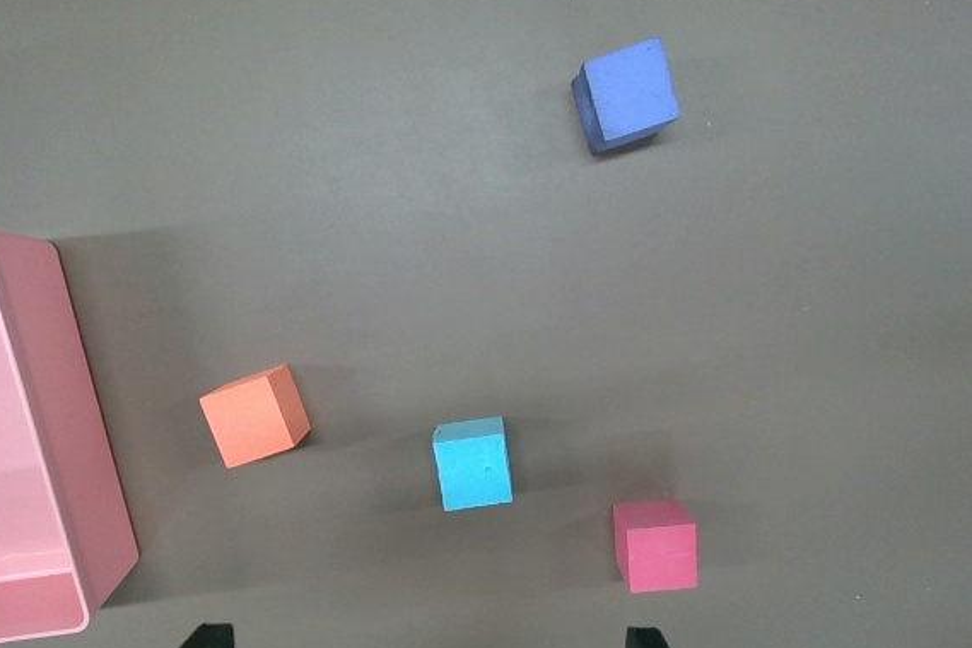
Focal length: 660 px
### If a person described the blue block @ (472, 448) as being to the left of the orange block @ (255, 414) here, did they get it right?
no

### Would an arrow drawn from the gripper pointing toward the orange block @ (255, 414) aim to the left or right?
left

